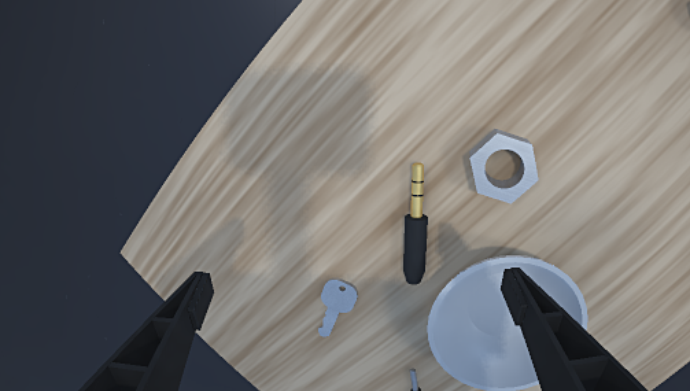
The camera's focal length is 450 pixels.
<question>Estimate the true distance between the key at (x=336, y=302) and the bowl at (x=487, y=327). In centimetres, please.</question>
<answer>9.4 centimeters</answer>
<question>Range to the nut at (x=513, y=183)? In centimetres, please.</question>
<answer>22.0 centimeters</answer>
<question>Depth of pixel (x=443, y=384) from the viewer? In centimetres, please.</question>
<answer>28.0 centimeters</answer>
<question>Estimate depth: the plug at (x=416, y=231). In centimetres, please.</question>
<answer>24.0 centimeters</answer>
<question>between the key at (x=336, y=302) and pixel (x=478, y=3) which is further from camera</question>
<answer>the key at (x=336, y=302)</answer>
<question>Looking at this photo, what's the depth of the bowl at (x=487, y=327)? In centimetres, please.</question>
<answer>25.5 centimeters</answer>
